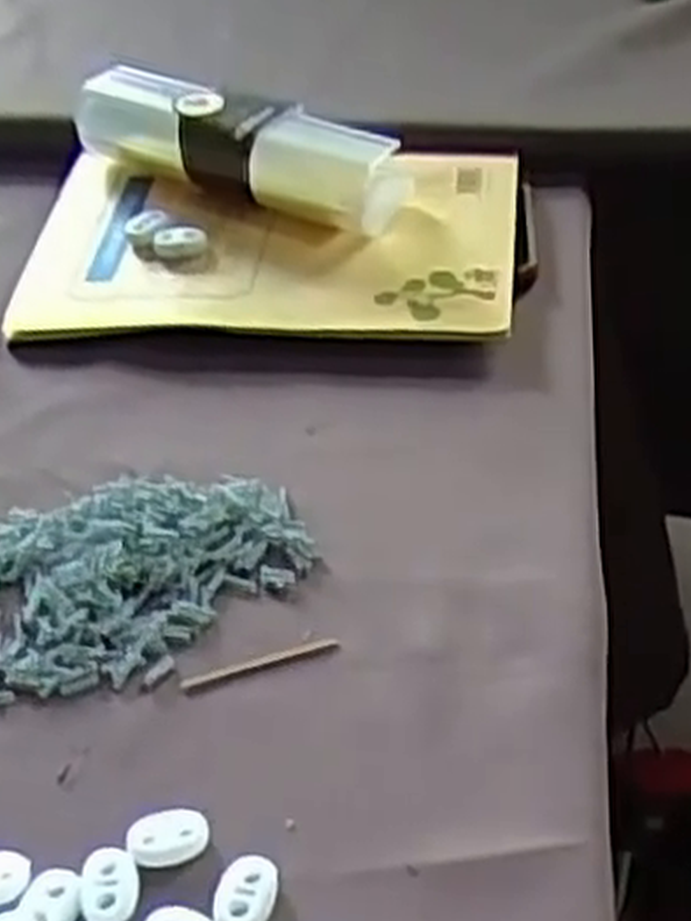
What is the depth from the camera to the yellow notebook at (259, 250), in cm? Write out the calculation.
Edges: (31, 250), (515, 243)
Actual size parallel to the image plane: about 20.9 cm
Apparent size = sqrt((515 - 31)^2 + (250 - 243)^2) = 484 px
Focal length: about 1300 px
Depth = focal length * actual size / apparent size = 1300 * 20.9 / 484 = 56.1 cm
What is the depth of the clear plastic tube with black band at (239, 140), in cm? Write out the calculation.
Edges: (79, 94), (406, 194)
Actual size parallel to the image plane: about 15.3 cm
Apparent size = sqrt((406 - 79)^2 + (194 - 94)^2) = 342 px
Depth = focal length * actual size / apparent size = 1300 * 15.3 / 342 = 58.2 cm
